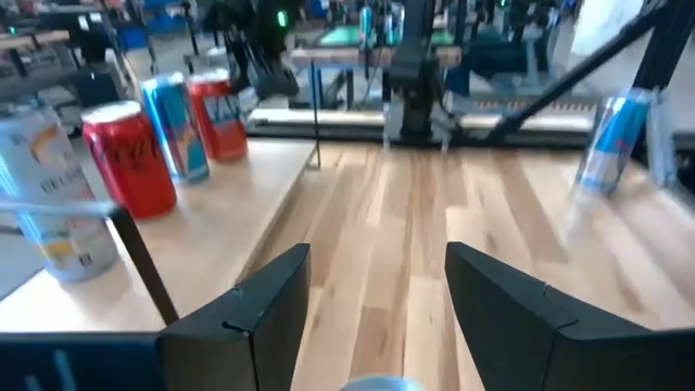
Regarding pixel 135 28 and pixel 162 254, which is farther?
pixel 135 28

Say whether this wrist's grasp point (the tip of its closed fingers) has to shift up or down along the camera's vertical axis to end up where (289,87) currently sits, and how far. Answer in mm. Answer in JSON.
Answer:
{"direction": "up", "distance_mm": 148}

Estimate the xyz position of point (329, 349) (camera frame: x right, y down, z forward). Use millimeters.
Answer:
(-18, 132, 308)

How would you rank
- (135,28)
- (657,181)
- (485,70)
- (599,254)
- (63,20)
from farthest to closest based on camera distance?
(135,28), (63,20), (485,70), (657,181), (599,254)

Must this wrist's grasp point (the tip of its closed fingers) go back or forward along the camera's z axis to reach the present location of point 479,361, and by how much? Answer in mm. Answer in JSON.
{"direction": "back", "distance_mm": 24}

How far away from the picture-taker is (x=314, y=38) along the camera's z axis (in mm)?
1950

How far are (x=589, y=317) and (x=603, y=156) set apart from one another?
516 millimetres

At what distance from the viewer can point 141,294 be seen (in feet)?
1.01

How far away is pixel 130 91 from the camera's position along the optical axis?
3618 millimetres

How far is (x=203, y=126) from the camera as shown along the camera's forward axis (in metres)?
0.50

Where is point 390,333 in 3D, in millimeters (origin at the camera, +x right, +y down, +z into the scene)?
(37, 123, 319)

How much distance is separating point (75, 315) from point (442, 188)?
459 mm

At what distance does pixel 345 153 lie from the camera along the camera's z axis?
2.157 ft

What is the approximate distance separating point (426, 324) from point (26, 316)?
342mm

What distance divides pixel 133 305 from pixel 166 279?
3.5 centimetres

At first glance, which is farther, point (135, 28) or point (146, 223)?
point (135, 28)

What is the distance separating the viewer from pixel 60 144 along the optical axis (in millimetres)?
290

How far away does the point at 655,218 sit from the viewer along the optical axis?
0.45 m

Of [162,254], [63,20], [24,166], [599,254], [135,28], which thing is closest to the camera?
[24,166]

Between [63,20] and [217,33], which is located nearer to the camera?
[217,33]

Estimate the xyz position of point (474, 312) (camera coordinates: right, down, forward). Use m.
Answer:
(0.031, 0.028, 0.088)

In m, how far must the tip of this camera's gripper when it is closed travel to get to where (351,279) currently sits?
0.28

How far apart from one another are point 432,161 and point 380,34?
132.8 centimetres

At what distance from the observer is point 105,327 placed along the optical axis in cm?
27.8

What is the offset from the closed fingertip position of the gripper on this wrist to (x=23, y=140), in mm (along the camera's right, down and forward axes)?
(-256, -63, 153)

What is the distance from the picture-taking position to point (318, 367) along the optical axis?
293 mm

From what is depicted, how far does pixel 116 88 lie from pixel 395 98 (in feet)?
11.41
